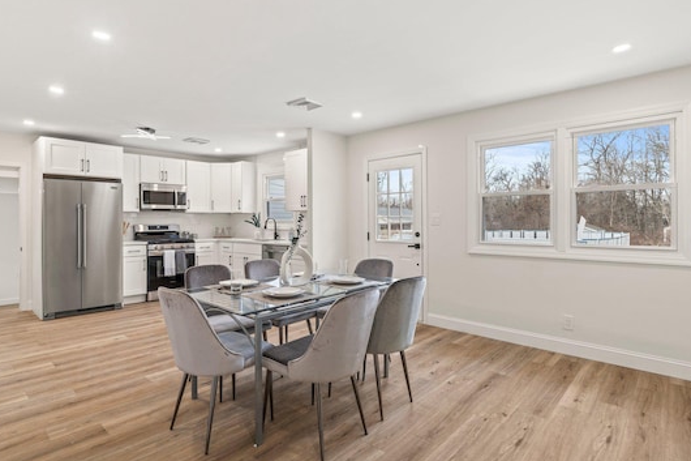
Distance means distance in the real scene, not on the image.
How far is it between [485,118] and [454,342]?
2424mm

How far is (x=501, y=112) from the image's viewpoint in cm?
416

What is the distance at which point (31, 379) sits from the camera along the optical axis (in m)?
3.14

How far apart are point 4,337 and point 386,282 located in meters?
4.23

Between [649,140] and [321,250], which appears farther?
[321,250]

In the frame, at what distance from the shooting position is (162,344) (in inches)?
158

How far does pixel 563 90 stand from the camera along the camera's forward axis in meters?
3.73

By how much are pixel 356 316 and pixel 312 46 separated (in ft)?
6.18

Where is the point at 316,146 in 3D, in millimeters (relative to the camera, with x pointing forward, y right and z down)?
(5142, -392, -1109)

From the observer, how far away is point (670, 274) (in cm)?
328

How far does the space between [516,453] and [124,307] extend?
17.7 ft

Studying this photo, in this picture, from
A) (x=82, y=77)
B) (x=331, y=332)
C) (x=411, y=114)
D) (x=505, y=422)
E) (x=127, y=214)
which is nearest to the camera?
(x=331, y=332)

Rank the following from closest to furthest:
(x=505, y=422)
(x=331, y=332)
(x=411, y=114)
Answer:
(x=331, y=332)
(x=505, y=422)
(x=411, y=114)

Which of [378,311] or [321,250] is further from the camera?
[321,250]

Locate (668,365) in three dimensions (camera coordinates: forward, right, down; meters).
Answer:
(3.29, 2.63, 1.09)

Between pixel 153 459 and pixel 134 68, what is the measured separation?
9.07 feet

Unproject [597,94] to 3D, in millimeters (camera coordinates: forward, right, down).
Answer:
(3577, 2287, -1233)

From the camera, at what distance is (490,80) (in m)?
3.43

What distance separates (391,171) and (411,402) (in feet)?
10.1

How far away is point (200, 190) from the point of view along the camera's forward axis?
6730 mm

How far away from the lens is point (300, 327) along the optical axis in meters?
4.63

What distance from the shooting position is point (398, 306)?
260 cm

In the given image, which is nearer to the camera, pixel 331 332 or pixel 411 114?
pixel 331 332
